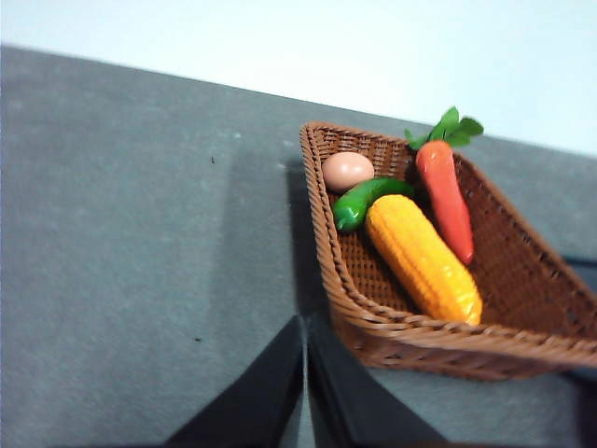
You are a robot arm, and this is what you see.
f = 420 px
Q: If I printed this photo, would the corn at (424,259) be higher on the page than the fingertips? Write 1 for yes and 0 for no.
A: 1
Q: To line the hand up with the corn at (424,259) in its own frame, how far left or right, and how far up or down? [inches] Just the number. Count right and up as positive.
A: 3.3, -2.3
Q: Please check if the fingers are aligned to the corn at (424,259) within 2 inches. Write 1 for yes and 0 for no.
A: 0
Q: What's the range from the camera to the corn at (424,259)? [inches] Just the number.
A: 11.8
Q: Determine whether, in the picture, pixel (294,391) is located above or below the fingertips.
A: below
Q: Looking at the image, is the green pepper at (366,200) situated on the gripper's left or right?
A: right
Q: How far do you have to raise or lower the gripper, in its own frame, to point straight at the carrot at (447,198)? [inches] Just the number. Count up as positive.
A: -1.9
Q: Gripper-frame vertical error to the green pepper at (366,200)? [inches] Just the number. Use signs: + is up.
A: -1.6
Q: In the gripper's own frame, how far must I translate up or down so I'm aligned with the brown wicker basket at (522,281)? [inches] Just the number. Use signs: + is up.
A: -3.5
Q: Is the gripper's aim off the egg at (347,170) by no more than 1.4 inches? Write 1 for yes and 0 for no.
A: 0
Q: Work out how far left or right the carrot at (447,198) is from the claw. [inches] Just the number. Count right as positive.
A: 5.4
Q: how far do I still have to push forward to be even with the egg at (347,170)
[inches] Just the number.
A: 12.0
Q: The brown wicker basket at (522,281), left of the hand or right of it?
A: right
